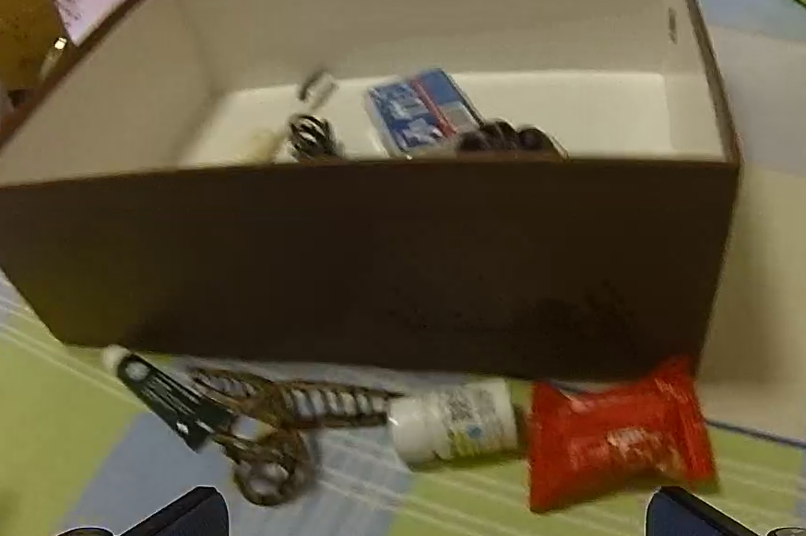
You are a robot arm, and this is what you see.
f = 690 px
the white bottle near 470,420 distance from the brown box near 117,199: 0.156 m
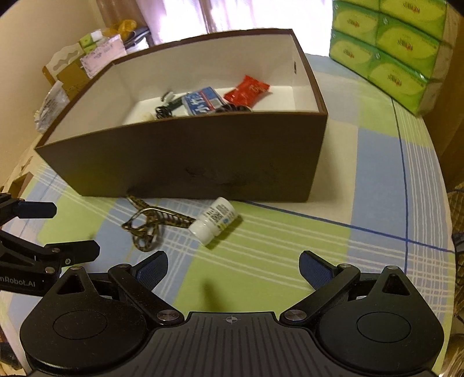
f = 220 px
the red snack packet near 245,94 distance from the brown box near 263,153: 0.187 m
